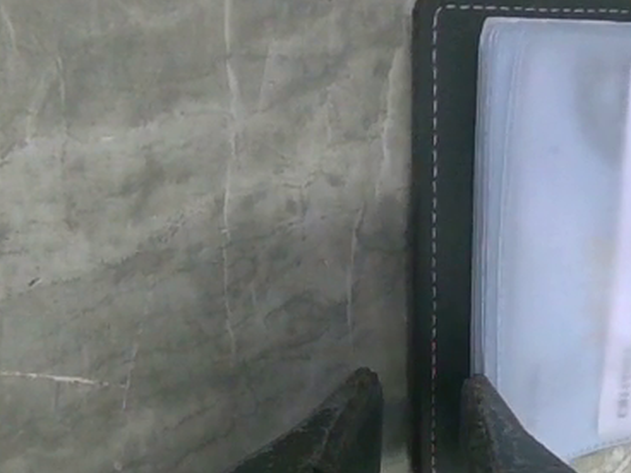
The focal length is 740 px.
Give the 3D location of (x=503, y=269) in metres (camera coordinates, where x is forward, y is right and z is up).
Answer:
(0.141, 0.037, -0.006)

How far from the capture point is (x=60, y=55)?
0.401ft

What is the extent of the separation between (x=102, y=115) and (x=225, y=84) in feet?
0.065

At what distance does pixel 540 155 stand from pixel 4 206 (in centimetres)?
9.1

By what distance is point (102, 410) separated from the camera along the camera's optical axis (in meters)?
0.136

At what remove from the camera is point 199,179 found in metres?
0.132

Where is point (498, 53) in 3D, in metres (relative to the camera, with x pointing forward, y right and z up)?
(0.132, 0.033, 0.033)

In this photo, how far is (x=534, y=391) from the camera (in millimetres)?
149

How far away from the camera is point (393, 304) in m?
0.149

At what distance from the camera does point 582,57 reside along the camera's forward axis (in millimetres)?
136

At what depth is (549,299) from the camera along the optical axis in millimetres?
145

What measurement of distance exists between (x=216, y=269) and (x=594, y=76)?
79 millimetres

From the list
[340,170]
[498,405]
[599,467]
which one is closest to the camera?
[498,405]

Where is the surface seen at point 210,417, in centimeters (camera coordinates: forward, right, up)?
(14.3, -1.9, -3.4)

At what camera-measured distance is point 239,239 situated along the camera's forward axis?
13.7cm

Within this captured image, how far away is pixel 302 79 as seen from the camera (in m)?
0.134

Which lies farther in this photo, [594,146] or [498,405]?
[594,146]

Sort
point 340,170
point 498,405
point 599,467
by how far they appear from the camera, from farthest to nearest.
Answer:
1. point 599,467
2. point 340,170
3. point 498,405

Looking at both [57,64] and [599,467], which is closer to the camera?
[57,64]

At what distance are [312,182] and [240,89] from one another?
0.80 inches

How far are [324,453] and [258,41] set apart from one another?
0.230 feet

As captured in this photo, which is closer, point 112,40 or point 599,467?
point 112,40
